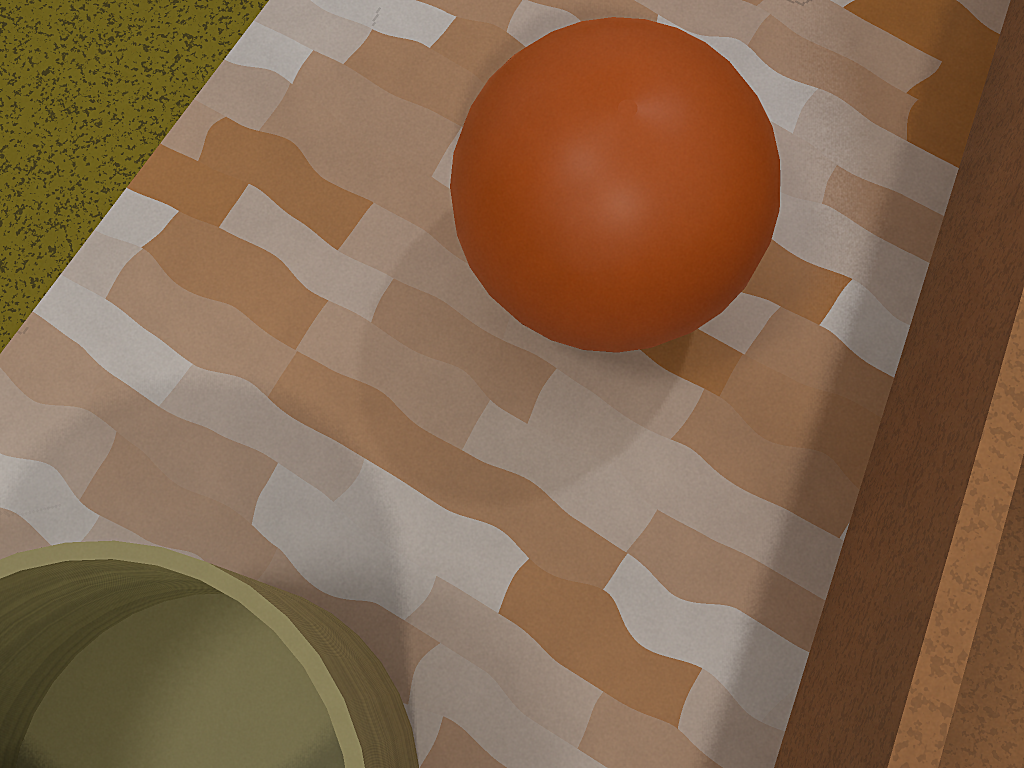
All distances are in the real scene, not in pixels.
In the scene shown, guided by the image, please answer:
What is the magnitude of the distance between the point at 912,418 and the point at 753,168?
6.5 cm

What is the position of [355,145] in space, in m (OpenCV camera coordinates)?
(-0.040, -0.061, 0.285)

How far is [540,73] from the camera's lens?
217 mm

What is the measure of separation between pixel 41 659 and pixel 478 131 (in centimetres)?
14.3

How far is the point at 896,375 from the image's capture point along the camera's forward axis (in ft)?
0.873

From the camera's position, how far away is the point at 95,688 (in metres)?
0.248

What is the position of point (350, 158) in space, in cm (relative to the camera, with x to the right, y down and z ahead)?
(-4.1, -5.8, 28.5)

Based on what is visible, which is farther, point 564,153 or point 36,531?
point 36,531

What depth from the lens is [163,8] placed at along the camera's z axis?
1.339m

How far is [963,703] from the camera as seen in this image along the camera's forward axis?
245 millimetres

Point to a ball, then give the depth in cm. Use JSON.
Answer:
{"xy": [615, 184], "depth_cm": 20.8}

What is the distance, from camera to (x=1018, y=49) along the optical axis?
0.866 ft

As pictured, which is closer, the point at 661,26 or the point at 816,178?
the point at 661,26

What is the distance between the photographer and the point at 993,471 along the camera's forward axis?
0.610 feet

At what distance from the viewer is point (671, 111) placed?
20.9 cm

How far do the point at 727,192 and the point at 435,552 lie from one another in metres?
0.106

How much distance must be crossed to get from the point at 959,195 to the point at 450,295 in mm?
126

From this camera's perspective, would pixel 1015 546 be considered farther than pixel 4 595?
Yes
